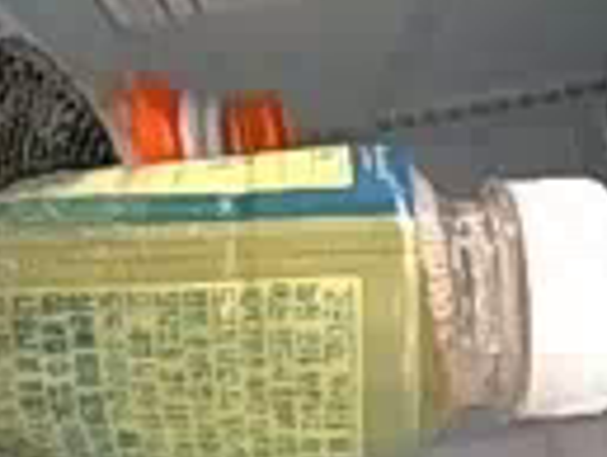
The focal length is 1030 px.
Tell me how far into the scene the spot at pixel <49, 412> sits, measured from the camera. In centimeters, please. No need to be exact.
16 cm
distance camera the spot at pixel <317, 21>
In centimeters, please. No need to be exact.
52 cm
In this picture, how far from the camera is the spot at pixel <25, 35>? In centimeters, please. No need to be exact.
51 cm
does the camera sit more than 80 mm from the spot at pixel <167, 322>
yep
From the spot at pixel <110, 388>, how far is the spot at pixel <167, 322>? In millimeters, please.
13 mm
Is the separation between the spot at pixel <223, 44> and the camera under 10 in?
nope
